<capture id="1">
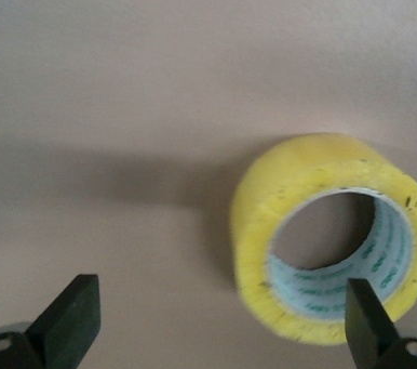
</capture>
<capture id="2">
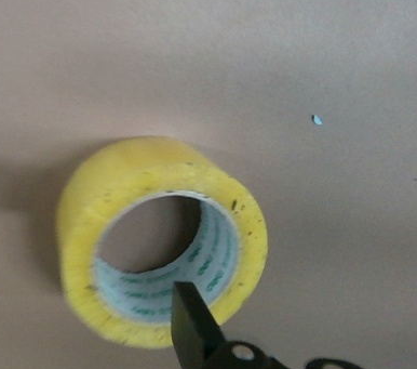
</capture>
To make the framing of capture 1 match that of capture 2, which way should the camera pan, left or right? right
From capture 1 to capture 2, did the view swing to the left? no
